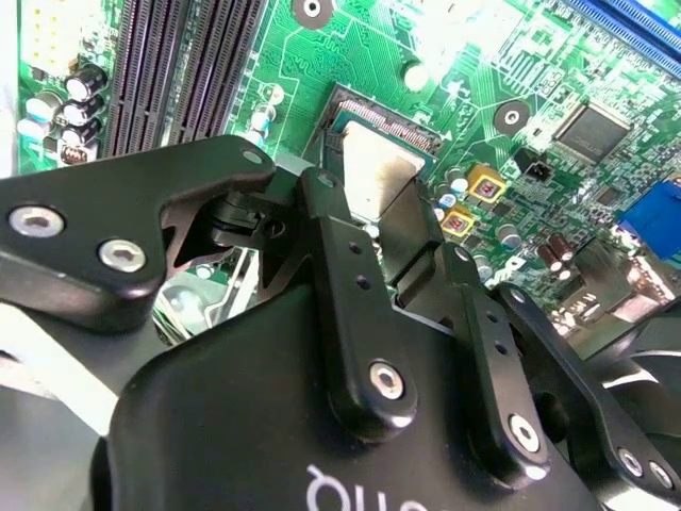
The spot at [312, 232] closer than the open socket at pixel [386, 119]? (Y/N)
Y
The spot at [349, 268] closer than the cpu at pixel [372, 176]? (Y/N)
Y
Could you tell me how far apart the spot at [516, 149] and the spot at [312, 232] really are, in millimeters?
Approximately 98 mm.
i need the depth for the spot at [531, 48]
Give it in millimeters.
132 mm or so.
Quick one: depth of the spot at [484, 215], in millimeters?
Roughly 174 mm.
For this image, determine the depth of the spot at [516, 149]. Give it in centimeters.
The camera is 15.4 cm from the spot at [516, 149].
